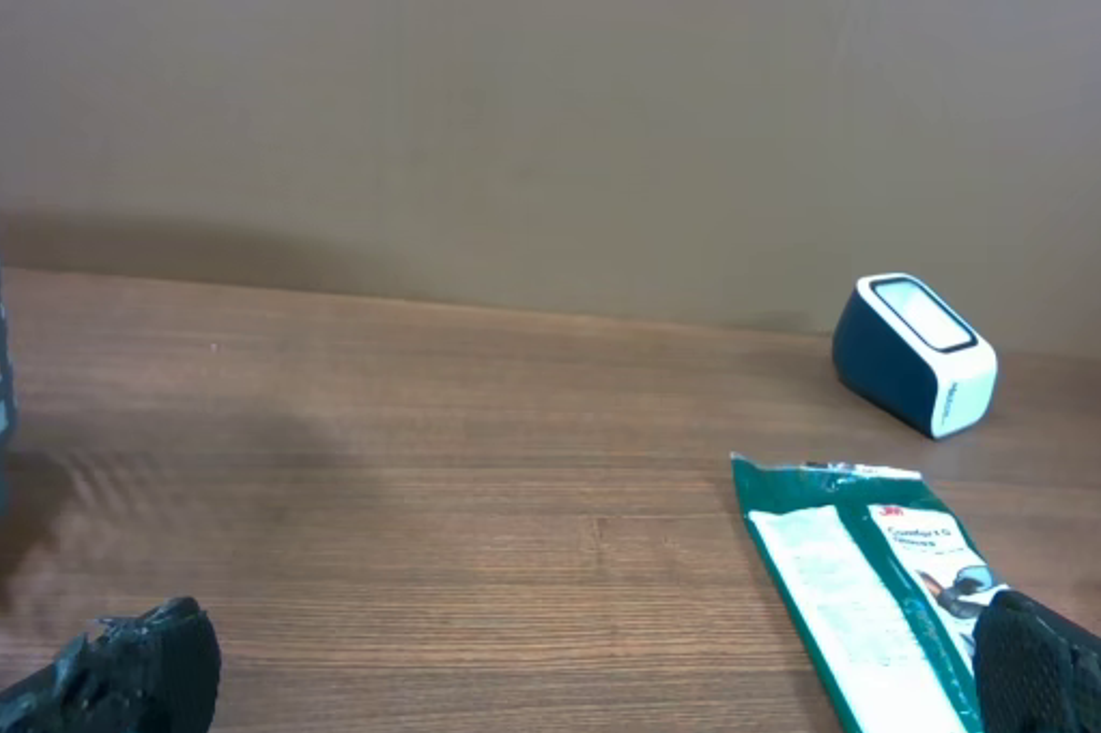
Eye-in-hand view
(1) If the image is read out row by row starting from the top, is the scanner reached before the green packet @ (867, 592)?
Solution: yes
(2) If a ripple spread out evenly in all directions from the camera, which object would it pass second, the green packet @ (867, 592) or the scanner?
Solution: the scanner
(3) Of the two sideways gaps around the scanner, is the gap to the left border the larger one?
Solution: yes
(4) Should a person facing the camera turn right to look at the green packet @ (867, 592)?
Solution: no
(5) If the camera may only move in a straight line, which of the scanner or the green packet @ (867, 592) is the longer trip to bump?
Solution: the scanner
